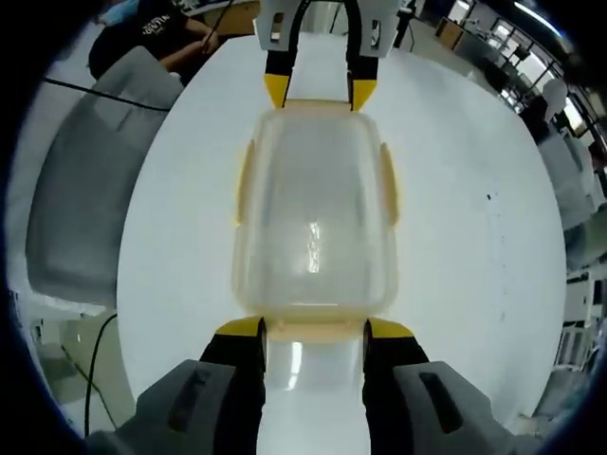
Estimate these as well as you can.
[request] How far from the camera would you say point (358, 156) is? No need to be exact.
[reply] 20 cm.
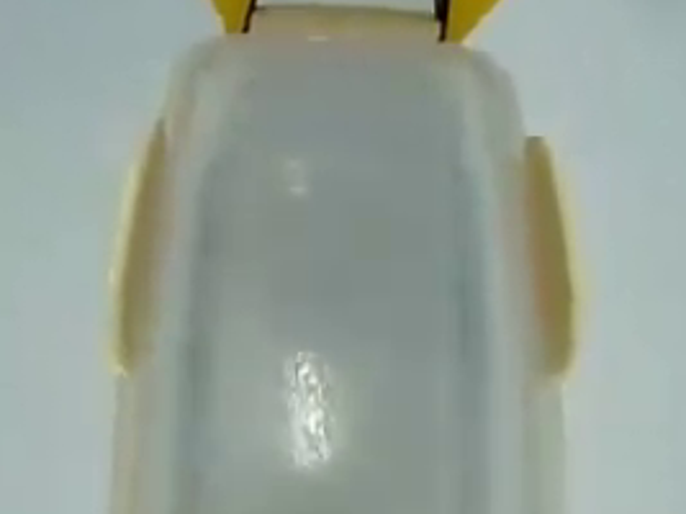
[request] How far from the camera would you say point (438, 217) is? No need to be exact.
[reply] 20 cm.
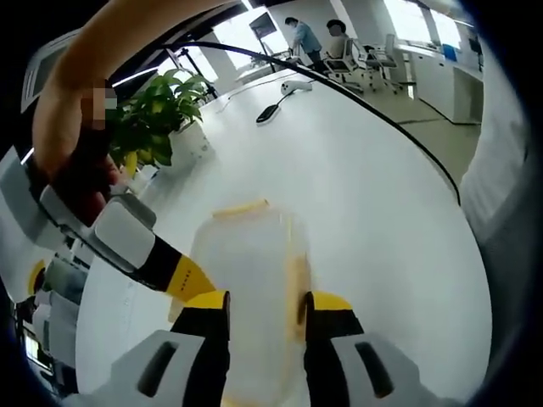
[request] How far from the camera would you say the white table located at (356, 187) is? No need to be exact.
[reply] 22 cm.
